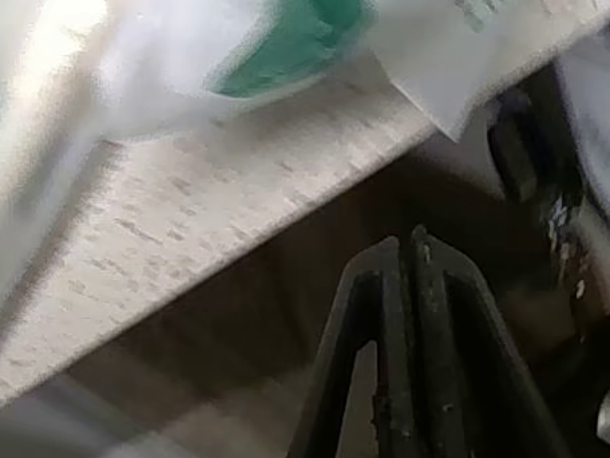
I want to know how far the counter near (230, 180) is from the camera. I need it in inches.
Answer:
Around 8.8 inches.
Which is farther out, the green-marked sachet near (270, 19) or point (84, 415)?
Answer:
Point (84, 415).
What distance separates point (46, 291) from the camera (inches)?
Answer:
Around 9.9 inches.
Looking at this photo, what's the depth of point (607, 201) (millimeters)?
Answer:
Around 1016 millimeters.
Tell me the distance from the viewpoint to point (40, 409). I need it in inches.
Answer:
Around 26.0 inches.
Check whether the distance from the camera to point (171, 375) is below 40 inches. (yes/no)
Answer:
Yes.
